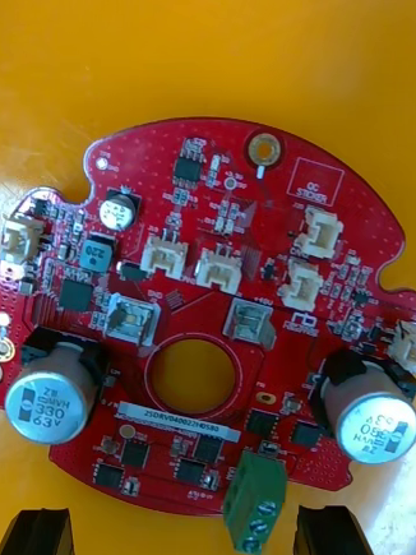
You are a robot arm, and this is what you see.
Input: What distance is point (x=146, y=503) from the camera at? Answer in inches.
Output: Roughly 4.6 in from the viewpoint.
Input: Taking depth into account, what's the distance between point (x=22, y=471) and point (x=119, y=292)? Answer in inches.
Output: It's about 2.0 in.
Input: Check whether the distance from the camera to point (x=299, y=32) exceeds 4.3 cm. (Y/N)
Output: Y
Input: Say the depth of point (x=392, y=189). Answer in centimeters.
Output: Depth: 11.3 cm.
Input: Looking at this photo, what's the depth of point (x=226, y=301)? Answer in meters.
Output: The camera is 0.104 m from point (x=226, y=301).
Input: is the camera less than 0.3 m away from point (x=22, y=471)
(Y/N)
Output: Y
